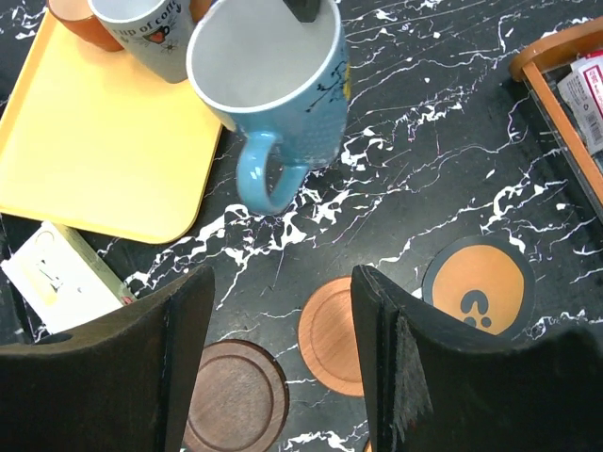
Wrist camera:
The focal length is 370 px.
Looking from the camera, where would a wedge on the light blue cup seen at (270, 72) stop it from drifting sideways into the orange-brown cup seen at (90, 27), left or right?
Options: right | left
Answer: left
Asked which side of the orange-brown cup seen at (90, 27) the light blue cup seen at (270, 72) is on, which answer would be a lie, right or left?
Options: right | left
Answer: left
